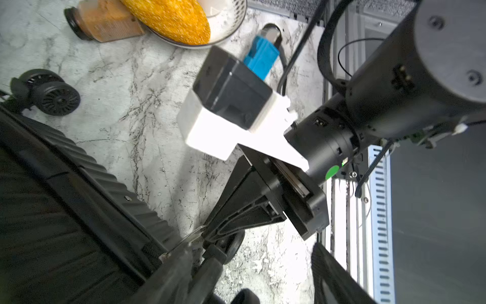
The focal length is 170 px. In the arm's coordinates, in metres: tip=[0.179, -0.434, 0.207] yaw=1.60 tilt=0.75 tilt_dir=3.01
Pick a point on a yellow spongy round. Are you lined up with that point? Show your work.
Yellow spongy round: at (176, 18)
Going straight down, the gripper lands at: (238, 234)
Gap right in the picture ≈ -0.096 m
Gap up in the picture ≈ 0.286 m
Picture right, in the arm's axes = (cos(yaw), sin(yaw)) = (cos(1.60), sin(1.60)) = (-0.029, 1.000)
Picture up, in the arm's axes = (-sin(yaw), cos(yaw)) = (-1.000, -0.029)
Move = gap right * picture right + gap up * picture up = -0.096 * (-0.029, 1.000) + 0.286 * (-1.000, -0.029) = (-0.283, -0.104) m
New position = tip + move = (0.179, -0.434) + (-0.283, -0.104) = (-0.104, -0.538) m
Distance to move = sqrt((-0.283)^2 + (-0.104)^2) = 0.302 m
Lined up (within 0.02 m)? 0.302 >= 0.02, so no
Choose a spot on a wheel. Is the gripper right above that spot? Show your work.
Wheel: at (56, 98)
Going straight down, the gripper lands at: (238, 234)
Gap right in the picture ≈ -0.259 m
Gap up in the picture ≈ 0.165 m
Picture right, in the arm's axes = (cos(yaw), sin(yaw)) = (cos(1.60), sin(1.60)) = (-0.029, 1.000)
Picture up, in the arm's axes = (-sin(yaw), cos(yaw)) = (-1.000, -0.029)
Move = gap right * picture right + gap up * picture up = -0.259 * (-0.029, 1.000) + 0.165 * (-1.000, -0.029) = (-0.157, -0.264) m
New position = tip + move = (0.179, -0.434) + (-0.157, -0.264) = (0.022, -0.698) m
Distance to move = sqrt((-0.157)^2 + (-0.264)^2) = 0.307 m
Lined up (within 0.02 m)? 0.307 >= 0.02, so no
